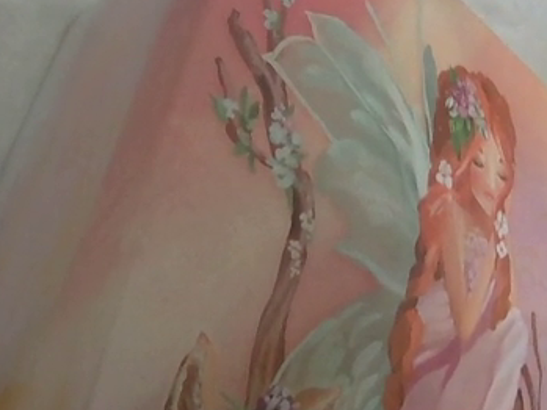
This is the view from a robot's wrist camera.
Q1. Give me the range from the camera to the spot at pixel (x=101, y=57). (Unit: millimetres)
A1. 124 millimetres

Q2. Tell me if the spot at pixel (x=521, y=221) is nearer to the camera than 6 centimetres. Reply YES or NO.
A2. NO

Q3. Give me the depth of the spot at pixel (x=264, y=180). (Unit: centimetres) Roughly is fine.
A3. 9 centimetres

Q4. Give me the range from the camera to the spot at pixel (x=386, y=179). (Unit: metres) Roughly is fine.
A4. 0.11 metres

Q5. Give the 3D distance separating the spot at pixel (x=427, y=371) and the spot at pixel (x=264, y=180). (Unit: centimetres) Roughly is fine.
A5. 5 centimetres

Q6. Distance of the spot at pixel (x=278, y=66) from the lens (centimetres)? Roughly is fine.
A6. 10 centimetres

